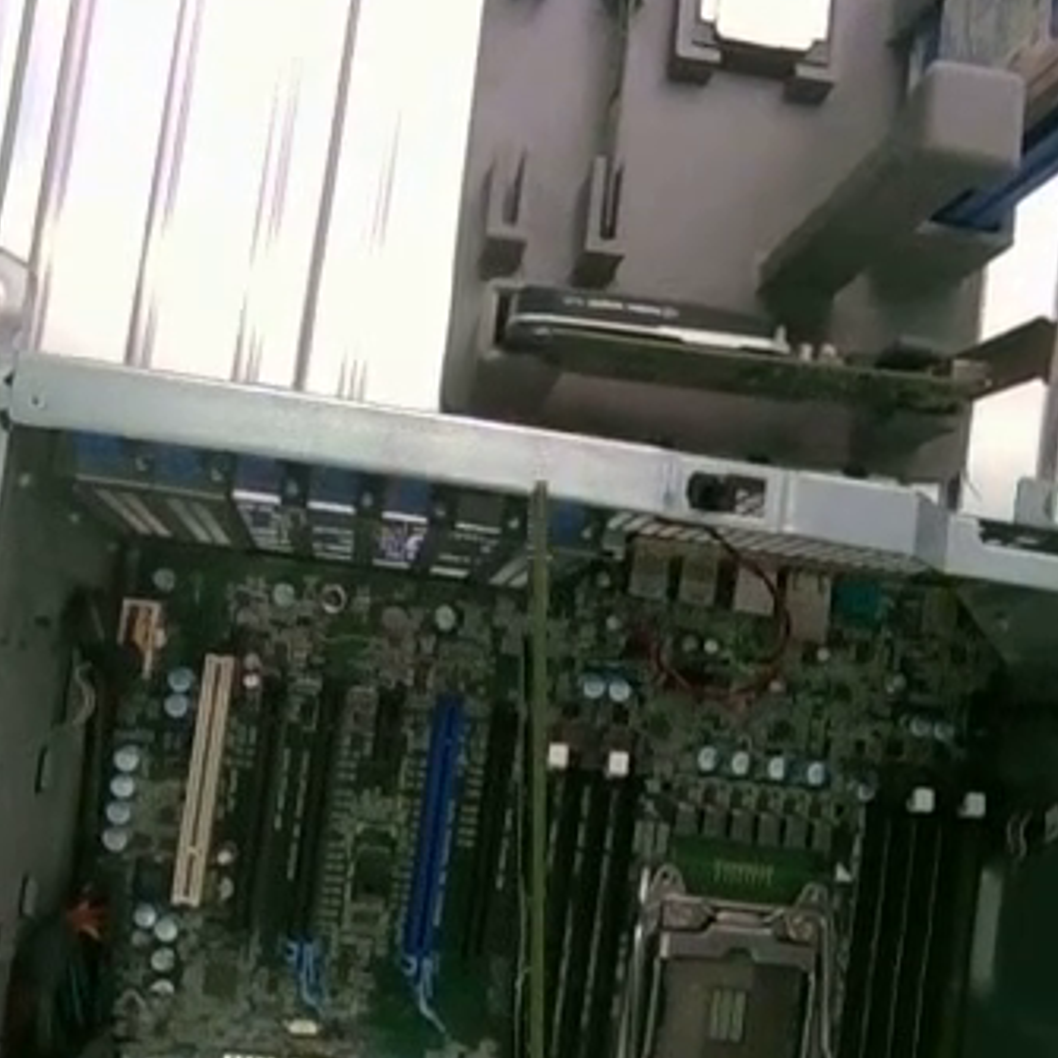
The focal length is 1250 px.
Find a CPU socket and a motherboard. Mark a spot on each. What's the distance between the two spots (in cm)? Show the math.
CPU socket: pixel (724, 1024), depth ≈ 45.2 cm
Motherboard: pixel (320, 860), depth ≈ 44.1 cm
Gap across the image ≈ 15.8 cm
Depth gap = 45.2 - 44.1 = 1.1 cm
Distance = √(gap across the image² + depth gap²) = √(15.8² + 1.1²) = 15.8 cm
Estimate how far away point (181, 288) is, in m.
0.46
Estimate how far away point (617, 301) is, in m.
0.40
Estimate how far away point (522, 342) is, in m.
0.42
